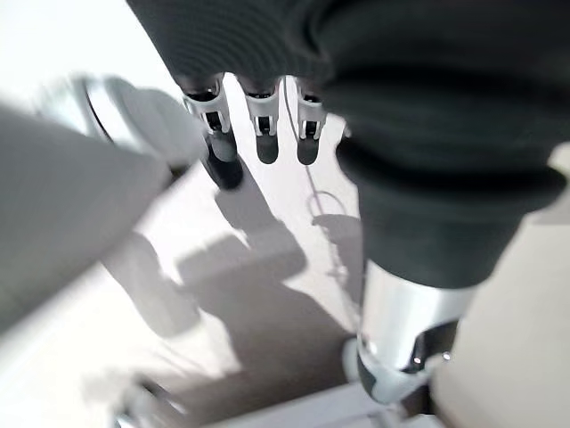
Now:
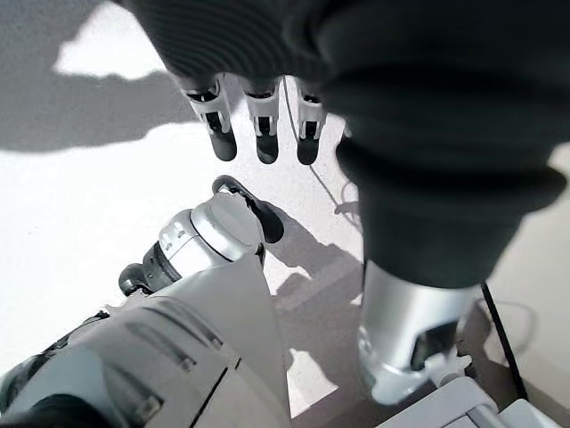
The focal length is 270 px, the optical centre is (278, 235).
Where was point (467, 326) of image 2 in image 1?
hidden
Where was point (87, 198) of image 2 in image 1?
[36, 98]
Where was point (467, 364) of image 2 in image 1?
hidden
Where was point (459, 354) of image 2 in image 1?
hidden
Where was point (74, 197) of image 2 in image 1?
[21, 93]
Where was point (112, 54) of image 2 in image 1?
out of view
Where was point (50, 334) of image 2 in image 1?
out of view
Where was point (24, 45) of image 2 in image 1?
out of view
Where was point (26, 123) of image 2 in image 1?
out of view
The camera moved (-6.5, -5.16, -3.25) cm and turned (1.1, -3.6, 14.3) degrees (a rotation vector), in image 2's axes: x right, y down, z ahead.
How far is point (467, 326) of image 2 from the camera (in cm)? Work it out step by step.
Match in image 1: hidden, so can't triangulate
Depth ≈ 69.7 cm
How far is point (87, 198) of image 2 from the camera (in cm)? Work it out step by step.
Match in image 1: (36, 98)
Lens distortion: small
With the camera's turn undone = (36, 98) rotated by (-1.1, 3.6, -14.3) degrees = (43, 169)
Disparity in x = 43 - 87 = -44 px
Pixels from centre = 43 - 278 = -235 px
Depth = (focal length × move right - pixels from centre × move ahead) / disparity = (270 × (-6.5) - (-235) × (-3.25)) / (-44) = (-1755 - 763.75) / (-44) = -2518.75 / (-44) = 57.2 cm
